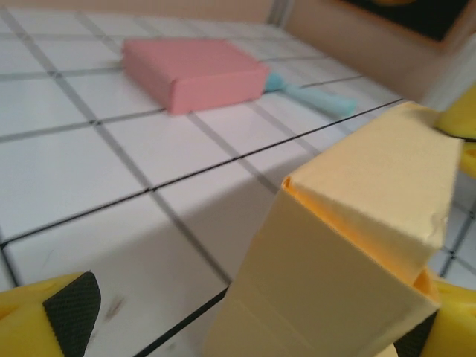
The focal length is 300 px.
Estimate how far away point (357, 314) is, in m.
0.07
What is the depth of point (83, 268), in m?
0.17
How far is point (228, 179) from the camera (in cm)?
26.9
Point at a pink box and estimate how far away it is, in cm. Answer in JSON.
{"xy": [189, 74], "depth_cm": 31.4}
